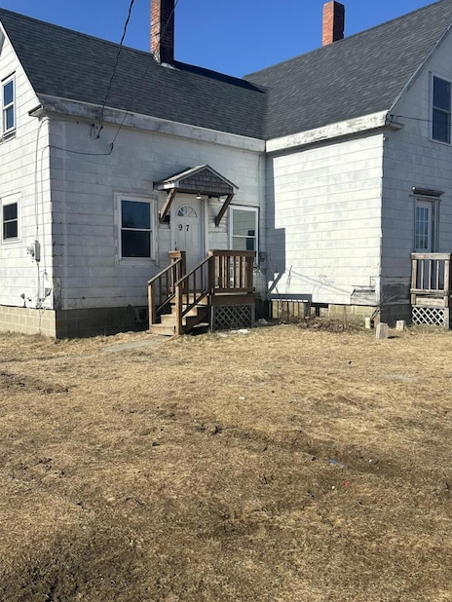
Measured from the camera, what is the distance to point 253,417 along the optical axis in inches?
233

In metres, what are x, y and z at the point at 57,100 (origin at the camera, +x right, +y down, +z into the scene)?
(-3.52, -4.22, 11.92)

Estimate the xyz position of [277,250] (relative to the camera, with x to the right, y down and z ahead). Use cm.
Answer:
(145, -141, 1564)

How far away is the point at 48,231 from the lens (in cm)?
1220

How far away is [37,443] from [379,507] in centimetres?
315

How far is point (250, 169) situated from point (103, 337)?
6510 millimetres

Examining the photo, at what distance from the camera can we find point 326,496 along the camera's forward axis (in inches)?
156

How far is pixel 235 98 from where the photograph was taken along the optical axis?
17395 mm

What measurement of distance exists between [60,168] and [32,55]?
10.2 ft

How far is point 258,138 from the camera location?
50.9 ft

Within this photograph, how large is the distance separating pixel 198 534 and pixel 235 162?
42.6 ft

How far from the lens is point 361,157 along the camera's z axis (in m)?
13.4

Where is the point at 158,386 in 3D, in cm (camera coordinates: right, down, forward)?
(-89, 113, 753)

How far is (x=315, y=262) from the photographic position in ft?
47.8

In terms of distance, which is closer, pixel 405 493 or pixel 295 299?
pixel 405 493

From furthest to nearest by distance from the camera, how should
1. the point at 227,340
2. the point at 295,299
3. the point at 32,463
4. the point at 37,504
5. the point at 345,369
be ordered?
the point at 295,299, the point at 227,340, the point at 345,369, the point at 32,463, the point at 37,504

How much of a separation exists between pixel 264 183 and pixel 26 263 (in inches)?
267

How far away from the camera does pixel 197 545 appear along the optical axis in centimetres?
328

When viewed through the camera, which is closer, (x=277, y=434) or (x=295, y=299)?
(x=277, y=434)

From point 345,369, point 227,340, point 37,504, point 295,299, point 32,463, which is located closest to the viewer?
point 37,504

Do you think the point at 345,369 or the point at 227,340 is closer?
the point at 345,369

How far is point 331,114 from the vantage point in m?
14.3

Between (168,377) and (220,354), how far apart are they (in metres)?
2.12
